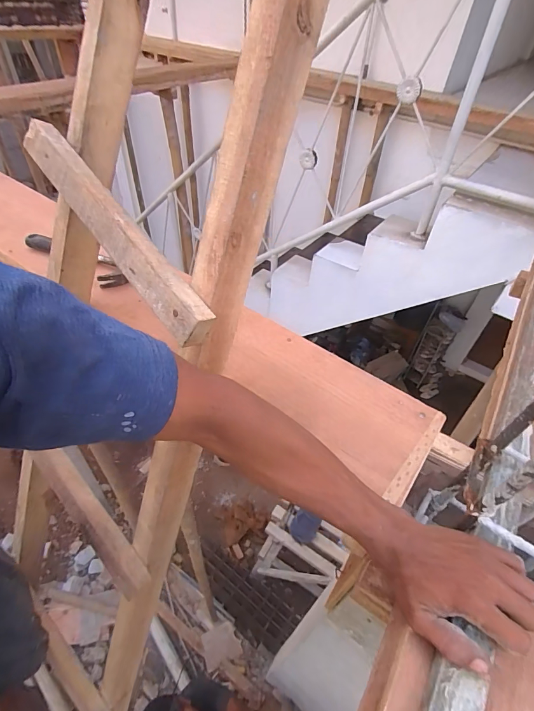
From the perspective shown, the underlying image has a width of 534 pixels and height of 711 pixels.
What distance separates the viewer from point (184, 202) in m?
2.408

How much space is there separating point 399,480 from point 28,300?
399mm

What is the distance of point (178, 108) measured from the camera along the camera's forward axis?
2.068 m

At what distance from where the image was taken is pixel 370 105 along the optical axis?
2.139 m

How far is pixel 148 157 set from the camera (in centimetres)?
224.3

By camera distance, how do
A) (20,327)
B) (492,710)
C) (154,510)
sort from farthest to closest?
1. (154,510)
2. (492,710)
3. (20,327)

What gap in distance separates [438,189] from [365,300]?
0.555m

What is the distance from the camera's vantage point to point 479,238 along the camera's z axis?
139.5cm

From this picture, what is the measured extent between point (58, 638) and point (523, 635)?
858mm

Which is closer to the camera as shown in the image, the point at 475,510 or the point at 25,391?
the point at 25,391

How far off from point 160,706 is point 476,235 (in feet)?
7.325

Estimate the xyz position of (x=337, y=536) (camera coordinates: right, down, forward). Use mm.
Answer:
(426, 1100, 2226)

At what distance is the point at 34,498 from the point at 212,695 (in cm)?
148.7

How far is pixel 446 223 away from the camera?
4.767 ft

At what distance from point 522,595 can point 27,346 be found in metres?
0.403

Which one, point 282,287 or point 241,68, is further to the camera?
point 282,287

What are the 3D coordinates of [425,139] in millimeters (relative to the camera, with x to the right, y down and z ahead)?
(884, -1207, 2048)

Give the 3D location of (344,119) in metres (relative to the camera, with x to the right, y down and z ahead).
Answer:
(0.461, -1.401, 2.173)

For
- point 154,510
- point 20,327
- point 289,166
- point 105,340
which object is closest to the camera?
point 20,327

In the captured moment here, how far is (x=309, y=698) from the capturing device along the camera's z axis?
1833mm

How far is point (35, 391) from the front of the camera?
0.681ft

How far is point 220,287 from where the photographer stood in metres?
0.388

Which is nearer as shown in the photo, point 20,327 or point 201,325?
point 20,327
